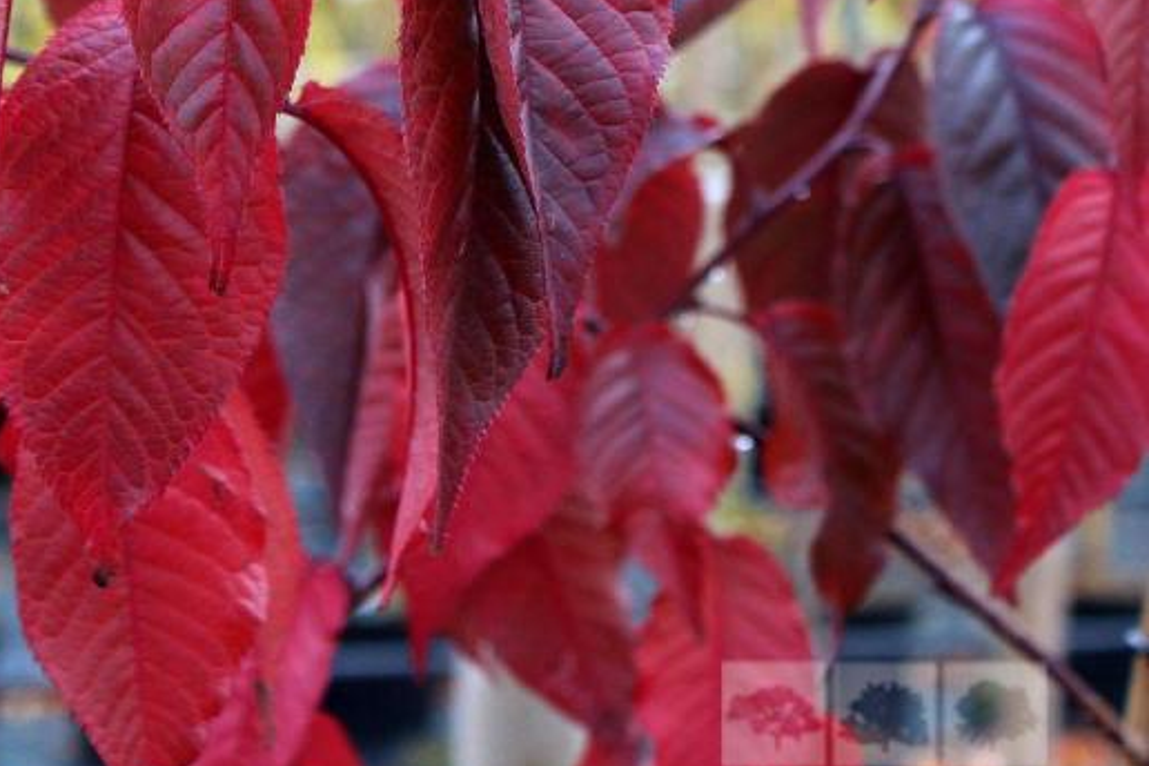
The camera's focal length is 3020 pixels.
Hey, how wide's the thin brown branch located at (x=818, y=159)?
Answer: approx. 0.004 meters
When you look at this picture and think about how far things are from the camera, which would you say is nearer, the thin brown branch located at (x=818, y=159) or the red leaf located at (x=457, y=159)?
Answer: the red leaf
